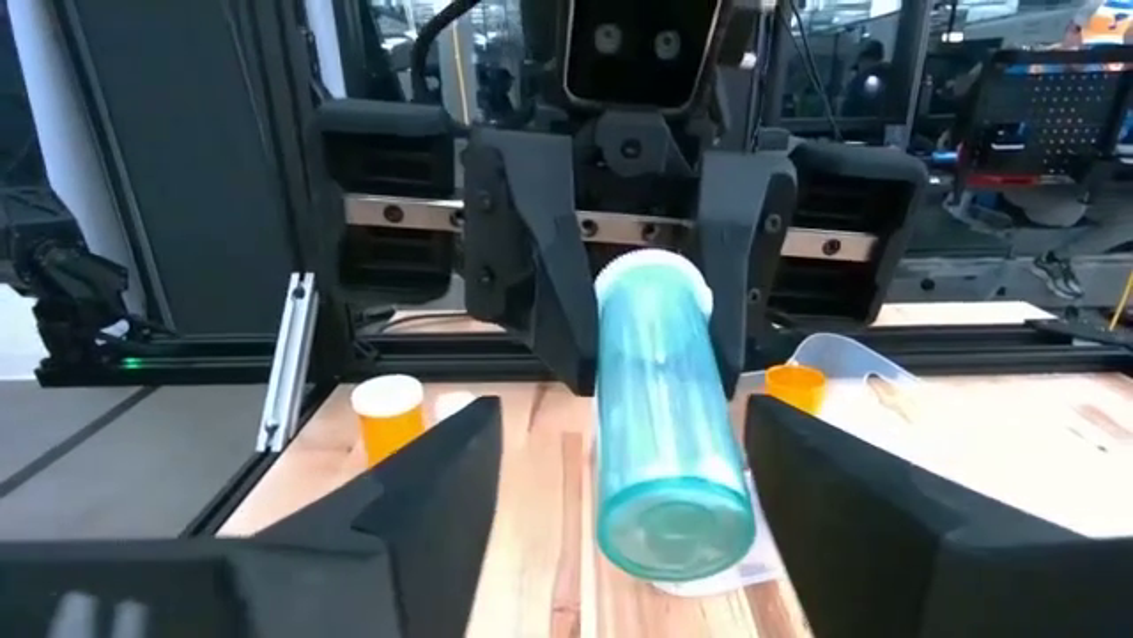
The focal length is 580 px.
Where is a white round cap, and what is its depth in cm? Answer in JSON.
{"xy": [386, 396], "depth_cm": 37.4}
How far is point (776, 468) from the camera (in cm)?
9.1
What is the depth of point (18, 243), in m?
0.468
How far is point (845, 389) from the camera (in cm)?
39.9
